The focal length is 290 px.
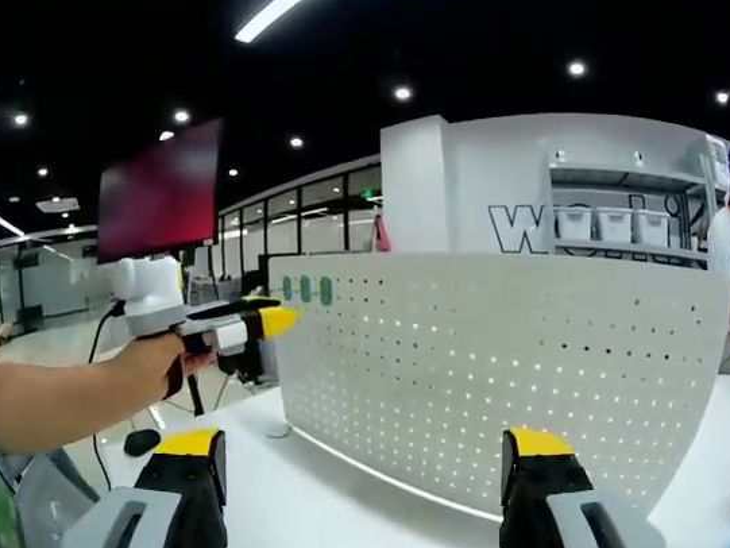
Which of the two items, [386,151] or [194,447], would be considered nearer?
[194,447]

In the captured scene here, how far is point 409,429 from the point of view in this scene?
1.165 ft

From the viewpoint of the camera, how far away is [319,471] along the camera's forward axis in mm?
410

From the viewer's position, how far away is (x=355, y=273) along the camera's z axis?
397mm

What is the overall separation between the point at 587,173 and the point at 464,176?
1.293 metres

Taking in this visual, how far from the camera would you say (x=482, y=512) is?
279 mm

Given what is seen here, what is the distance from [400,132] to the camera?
276.0 cm

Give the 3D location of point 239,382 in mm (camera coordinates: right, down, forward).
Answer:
(-1223, 1031, 2427)

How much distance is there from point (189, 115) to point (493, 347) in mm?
3720

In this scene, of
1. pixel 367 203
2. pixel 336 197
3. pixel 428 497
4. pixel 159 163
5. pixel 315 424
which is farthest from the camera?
pixel 336 197

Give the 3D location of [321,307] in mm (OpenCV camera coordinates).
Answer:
(-68, 52, 446)

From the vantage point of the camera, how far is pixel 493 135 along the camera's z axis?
2.420 m

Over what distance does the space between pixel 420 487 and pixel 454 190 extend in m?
2.725

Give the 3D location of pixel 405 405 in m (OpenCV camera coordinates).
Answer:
(0.056, 0.179, 0.357)

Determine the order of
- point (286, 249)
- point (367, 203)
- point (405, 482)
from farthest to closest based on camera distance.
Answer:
1. point (286, 249)
2. point (367, 203)
3. point (405, 482)

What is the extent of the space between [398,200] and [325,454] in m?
2.644

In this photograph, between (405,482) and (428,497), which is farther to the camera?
(405,482)

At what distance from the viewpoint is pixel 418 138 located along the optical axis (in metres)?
2.629

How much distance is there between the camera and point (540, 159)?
2.161 metres

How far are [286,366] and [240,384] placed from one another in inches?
90.96

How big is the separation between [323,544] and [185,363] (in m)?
0.298

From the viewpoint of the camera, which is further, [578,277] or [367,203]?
[367,203]

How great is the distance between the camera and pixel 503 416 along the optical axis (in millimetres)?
271
